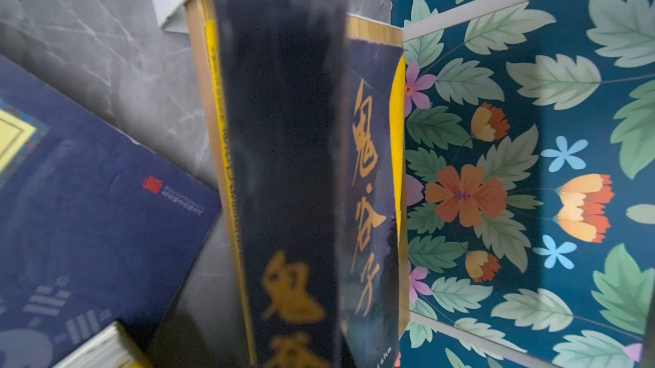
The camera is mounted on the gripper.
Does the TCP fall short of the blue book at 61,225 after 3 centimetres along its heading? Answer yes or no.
No.
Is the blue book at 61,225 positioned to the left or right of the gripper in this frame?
Left.
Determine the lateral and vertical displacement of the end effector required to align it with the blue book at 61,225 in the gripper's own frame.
8.5 centimetres left, then 3.0 centimetres up.
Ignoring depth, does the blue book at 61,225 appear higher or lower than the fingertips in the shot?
Higher.
